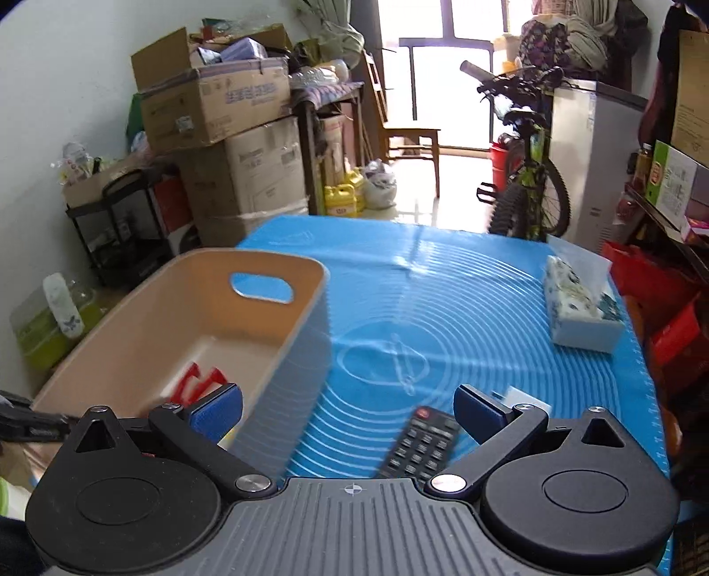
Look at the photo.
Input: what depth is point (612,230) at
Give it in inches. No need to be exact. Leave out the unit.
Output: 39
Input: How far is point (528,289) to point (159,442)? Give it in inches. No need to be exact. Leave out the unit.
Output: 19
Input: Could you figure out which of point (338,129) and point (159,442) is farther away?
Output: point (338,129)
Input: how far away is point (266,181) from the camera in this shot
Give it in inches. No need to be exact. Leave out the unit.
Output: 41
